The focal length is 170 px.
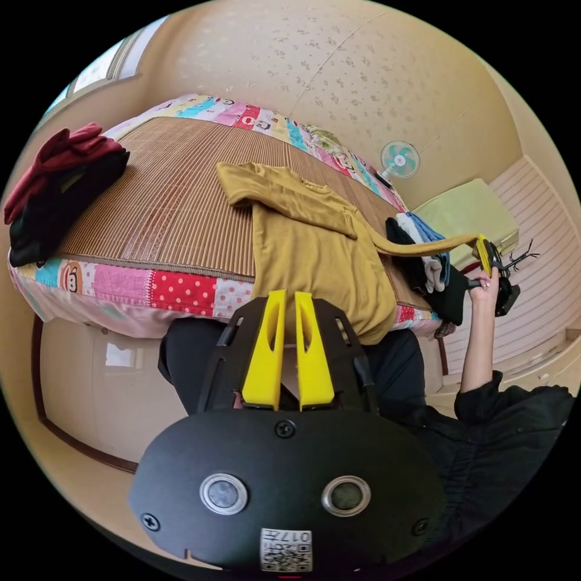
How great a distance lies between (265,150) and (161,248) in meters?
0.59

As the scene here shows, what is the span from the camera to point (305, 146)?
2.536 ft

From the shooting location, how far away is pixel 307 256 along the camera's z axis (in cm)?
35.7

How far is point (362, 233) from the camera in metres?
0.50

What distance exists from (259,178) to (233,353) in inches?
17.63

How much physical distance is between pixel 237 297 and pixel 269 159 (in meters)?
0.56

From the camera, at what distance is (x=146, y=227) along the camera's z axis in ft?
0.77

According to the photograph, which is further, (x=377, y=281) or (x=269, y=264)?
(x=377, y=281)

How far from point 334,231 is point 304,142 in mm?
861

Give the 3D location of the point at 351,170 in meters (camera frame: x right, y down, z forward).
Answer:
(0.401, -0.850, 0.936)

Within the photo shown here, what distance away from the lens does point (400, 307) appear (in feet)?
1.65

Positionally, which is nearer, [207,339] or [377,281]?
[207,339]

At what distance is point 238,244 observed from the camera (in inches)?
11.97

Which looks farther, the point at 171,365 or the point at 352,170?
the point at 352,170

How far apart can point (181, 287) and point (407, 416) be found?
0.60 m

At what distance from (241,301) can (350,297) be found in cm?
24.3

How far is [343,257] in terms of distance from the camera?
0.42 m

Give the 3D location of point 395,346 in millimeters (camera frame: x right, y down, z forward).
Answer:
(358, 173, 521)

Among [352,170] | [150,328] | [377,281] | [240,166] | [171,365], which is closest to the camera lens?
[171,365]

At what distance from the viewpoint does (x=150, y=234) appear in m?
0.23

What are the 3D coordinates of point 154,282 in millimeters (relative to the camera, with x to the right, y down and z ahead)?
(-218, -22, 216)

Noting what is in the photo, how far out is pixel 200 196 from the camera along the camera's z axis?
311 mm

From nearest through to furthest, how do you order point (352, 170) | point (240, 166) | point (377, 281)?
point (240, 166)
point (377, 281)
point (352, 170)
